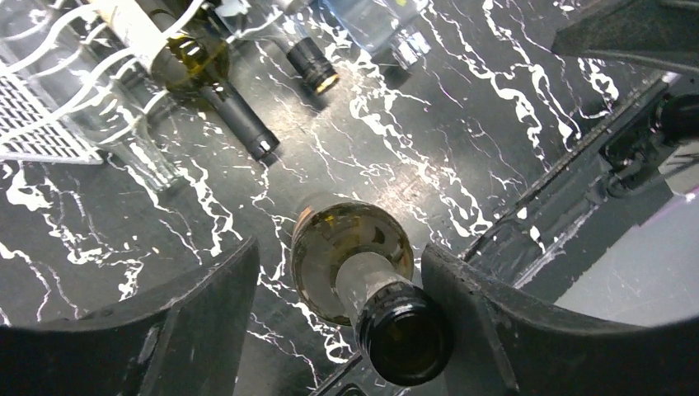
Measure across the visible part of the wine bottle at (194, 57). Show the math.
Physical size ≈ 6.2 cm
Opposite edges: (169, 90), (213, 34)
Size in pixels = √((213 - 169)² + (90 - 34)²) = 71 px
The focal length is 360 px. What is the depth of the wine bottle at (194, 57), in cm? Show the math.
Depth = focal length × physical size / size in pixels = 360 × 6.2 / 71 = 31.4 cm
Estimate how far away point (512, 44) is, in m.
0.413
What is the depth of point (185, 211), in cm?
36.9
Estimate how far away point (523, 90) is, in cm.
41.8
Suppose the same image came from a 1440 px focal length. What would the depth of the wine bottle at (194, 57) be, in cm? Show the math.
Depth = focal length × physical size / size in pixels = 1440 × 6.2 / 71 = 125.7 cm
